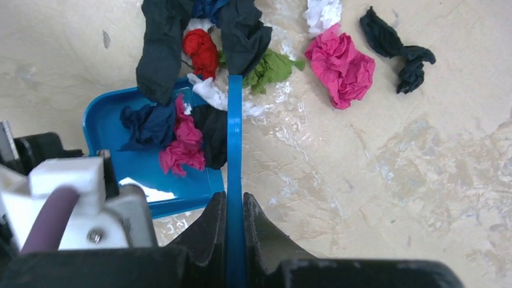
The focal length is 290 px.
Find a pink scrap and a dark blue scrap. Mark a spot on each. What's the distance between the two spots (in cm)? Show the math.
Pink scrap: at (341, 66), depth ≈ 25.6 cm
Dark blue scrap: at (149, 121), depth ≈ 25.3 cm
Gap in the image plane ≈ 17.7 cm
Depth gap = 25.6 − 25.3 = 0.3 cm
Straight-line distance = √(gap in the image plane² + depth gap²) = √(17.7² + 0.3²) = 17.7 cm
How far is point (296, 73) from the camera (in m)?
0.280
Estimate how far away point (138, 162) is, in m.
0.280
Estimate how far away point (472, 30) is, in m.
0.288
